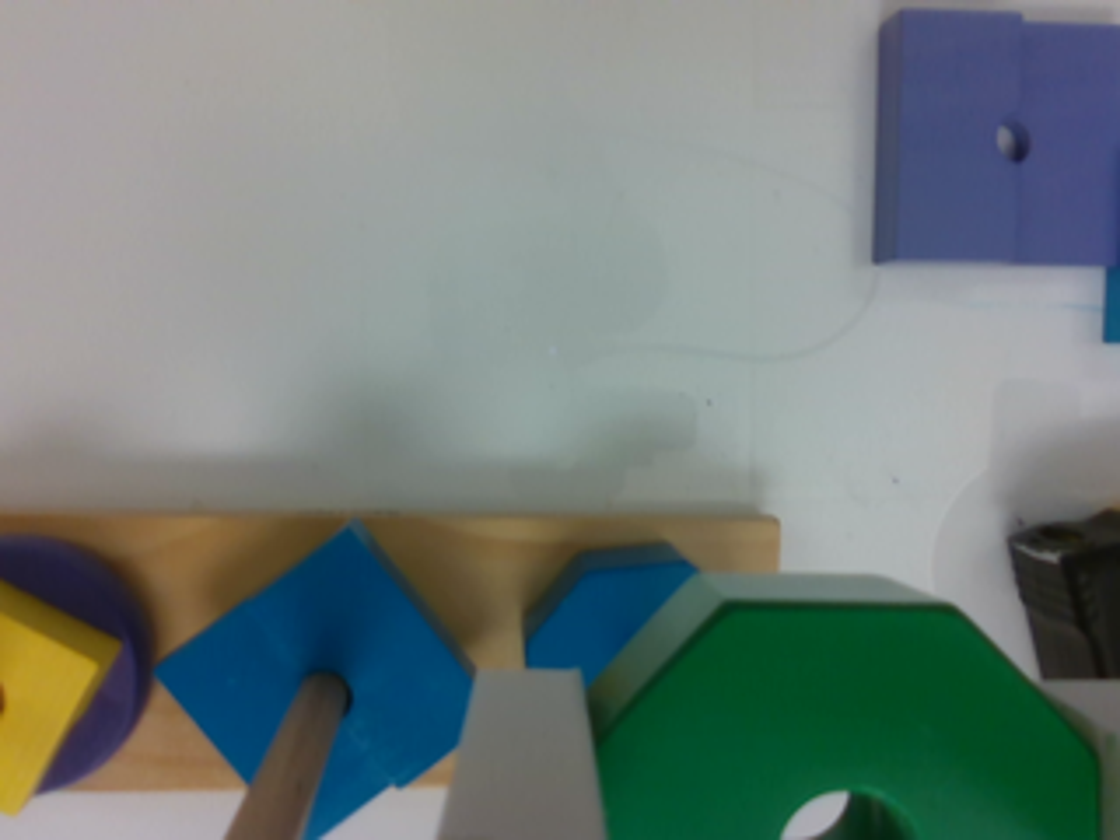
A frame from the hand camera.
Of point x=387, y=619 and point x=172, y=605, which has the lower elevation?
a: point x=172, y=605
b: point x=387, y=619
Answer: a
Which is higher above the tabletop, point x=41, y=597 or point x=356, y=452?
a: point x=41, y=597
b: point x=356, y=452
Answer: a
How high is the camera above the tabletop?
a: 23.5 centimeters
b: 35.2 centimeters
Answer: b
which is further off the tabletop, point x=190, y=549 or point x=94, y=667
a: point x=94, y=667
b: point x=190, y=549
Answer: a
